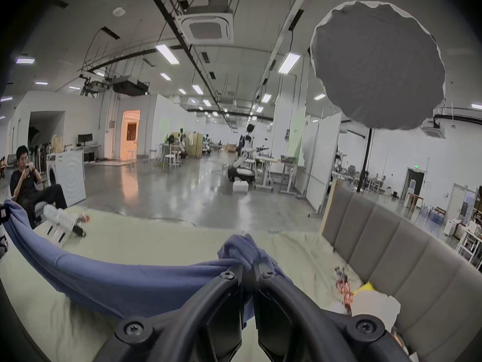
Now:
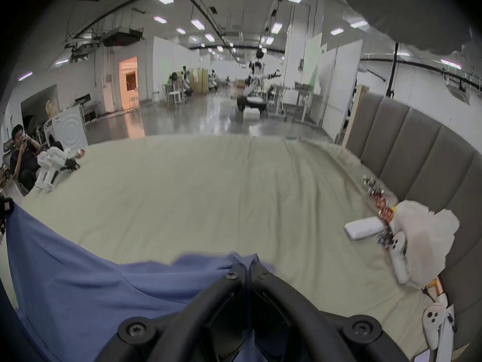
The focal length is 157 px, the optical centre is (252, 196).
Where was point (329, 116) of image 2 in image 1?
[312, 187]
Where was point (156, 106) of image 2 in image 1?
[152, 165]
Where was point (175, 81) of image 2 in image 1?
[172, 143]
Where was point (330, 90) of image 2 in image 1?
[312, 163]
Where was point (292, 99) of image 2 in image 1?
[278, 168]
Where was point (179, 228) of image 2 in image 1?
hidden
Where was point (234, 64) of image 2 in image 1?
[226, 128]
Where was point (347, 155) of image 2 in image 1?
[322, 244]
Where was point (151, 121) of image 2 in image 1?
[145, 179]
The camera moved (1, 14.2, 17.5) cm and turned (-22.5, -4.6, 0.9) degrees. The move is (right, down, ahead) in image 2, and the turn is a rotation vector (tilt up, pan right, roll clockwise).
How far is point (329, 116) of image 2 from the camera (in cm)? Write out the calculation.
Match in image 1: (312, 187)
Lens distortion: too large to triangulate
Depth ~ 238.9 cm
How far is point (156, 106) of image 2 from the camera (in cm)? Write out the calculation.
Match in image 1: (152, 165)
Lens distortion: too large to triangulate
Depth ~ 405.7 cm
